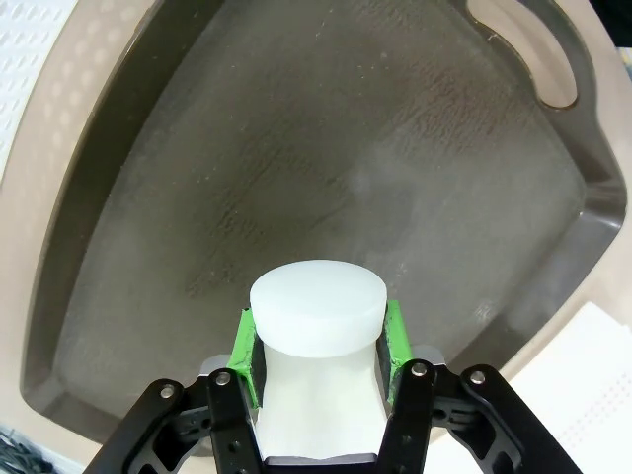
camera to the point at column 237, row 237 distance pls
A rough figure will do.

~0.18 metres.

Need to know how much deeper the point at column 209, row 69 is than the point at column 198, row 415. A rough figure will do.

~0.06 metres.

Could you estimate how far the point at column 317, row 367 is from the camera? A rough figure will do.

~0.12 metres.

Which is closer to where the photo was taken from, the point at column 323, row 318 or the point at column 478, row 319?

The point at column 323, row 318.

